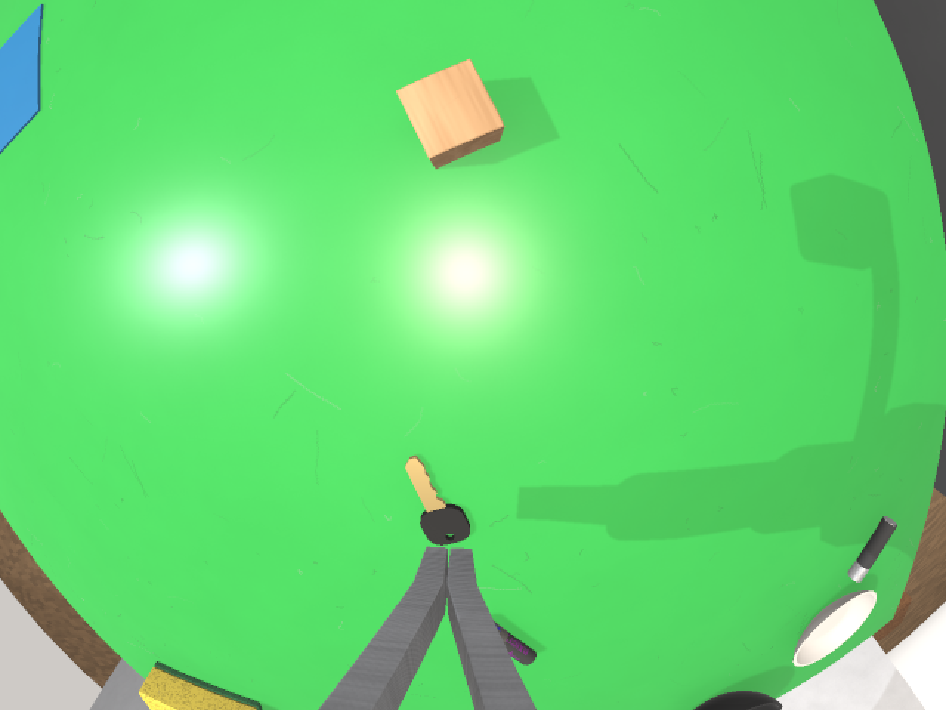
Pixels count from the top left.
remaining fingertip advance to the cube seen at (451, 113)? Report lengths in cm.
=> 1.6
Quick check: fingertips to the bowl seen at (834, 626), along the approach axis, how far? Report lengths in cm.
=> 4.5
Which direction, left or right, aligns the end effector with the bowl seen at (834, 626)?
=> right
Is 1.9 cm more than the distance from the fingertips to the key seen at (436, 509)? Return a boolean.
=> False
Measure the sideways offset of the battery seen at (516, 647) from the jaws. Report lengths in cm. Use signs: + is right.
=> 3.0
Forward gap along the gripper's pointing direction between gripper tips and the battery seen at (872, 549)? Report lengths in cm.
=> 3.9
